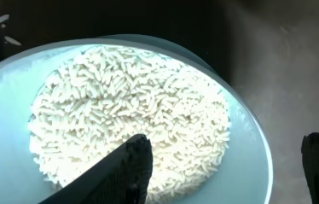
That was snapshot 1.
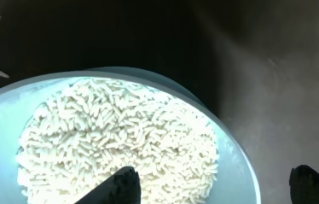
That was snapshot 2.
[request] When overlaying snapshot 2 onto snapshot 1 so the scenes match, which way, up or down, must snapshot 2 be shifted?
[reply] up
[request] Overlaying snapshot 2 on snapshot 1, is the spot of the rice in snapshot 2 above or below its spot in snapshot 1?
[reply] below
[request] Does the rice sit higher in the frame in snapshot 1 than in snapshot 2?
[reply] yes
